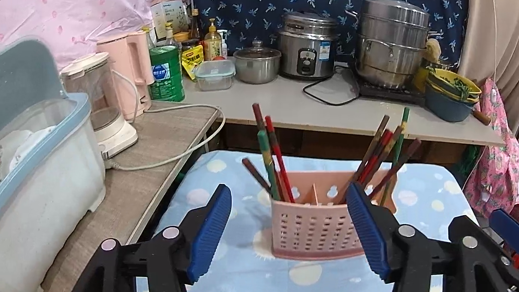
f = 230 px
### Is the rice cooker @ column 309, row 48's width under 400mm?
Yes.

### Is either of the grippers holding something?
No, both are empty.

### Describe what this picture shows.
Black and blue robot grippers reach toward a pink perforated holder of red, green and brown sticks, with pots and kitchen appliances on a counter behind it.

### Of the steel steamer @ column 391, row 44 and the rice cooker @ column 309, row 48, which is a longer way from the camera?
The rice cooker.

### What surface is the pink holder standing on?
It stands on a light blue surface with a pattern of pale dots.

